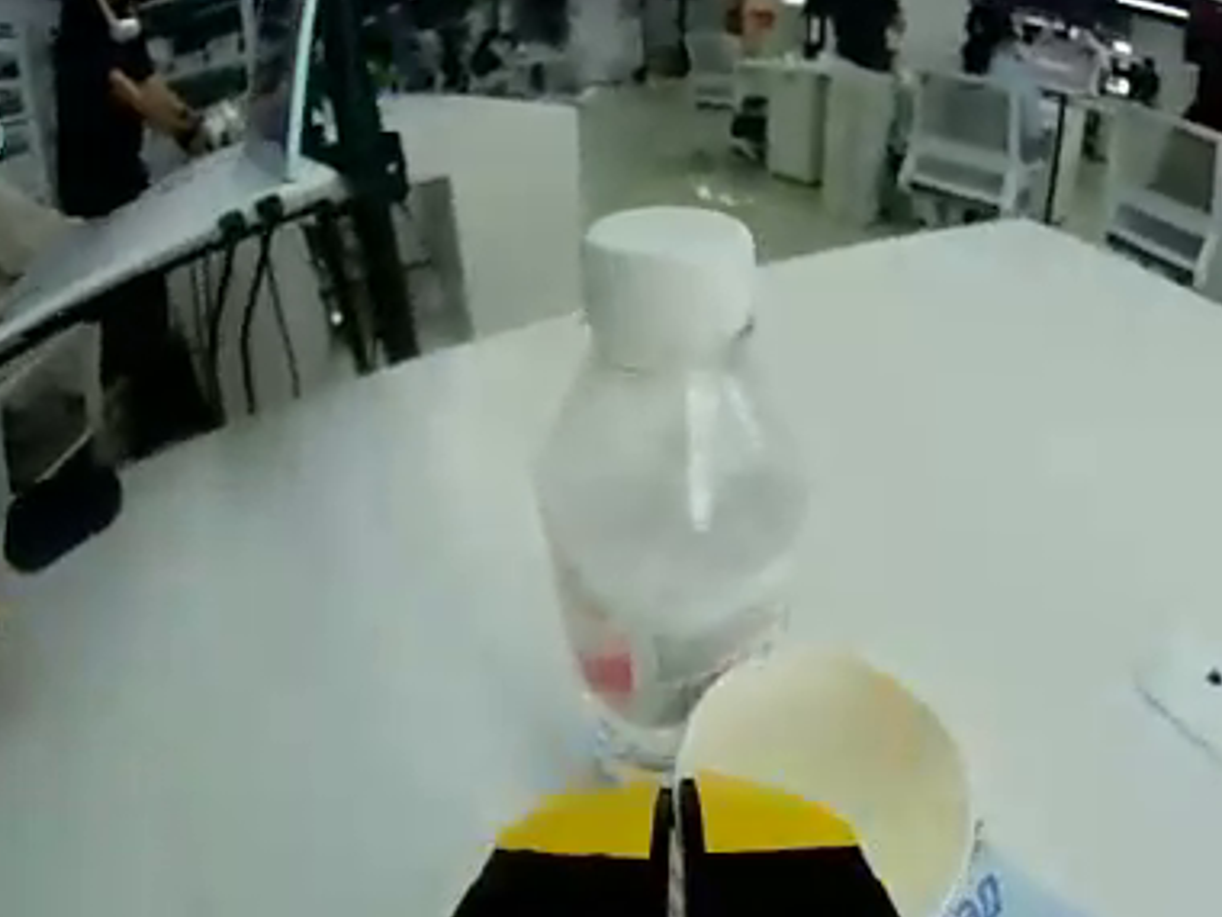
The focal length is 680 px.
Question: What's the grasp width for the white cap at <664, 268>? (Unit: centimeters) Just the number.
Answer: 2.9

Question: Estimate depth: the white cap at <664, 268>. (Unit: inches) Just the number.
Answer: 4.3

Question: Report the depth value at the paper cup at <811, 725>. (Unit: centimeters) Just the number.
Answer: 13.9

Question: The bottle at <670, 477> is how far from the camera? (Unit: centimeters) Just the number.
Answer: 12.5

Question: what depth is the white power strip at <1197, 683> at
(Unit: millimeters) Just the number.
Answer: 213

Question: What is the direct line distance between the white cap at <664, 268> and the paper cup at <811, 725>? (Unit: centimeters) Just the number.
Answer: 10.0

